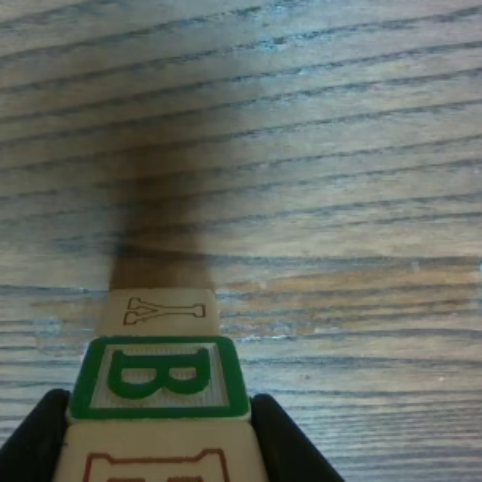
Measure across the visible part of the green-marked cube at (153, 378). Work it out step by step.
Physical size ≈ 2.9 cm
Edge pixels: (78, 378), (242, 378)
Apparent size = 242 - 78 = 164 px
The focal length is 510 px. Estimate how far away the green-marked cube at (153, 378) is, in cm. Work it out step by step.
Distance = focal length · physical size / apparent size = 510 · 2.9 / 164 = 9.0 cm
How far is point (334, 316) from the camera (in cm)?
14.6
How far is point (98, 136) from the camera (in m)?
0.134
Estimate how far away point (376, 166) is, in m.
0.135
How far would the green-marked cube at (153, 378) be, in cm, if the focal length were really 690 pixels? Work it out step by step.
Distance = focal length · physical size / apparent size = 690 · 2.9 / 164 = 12.2 cm
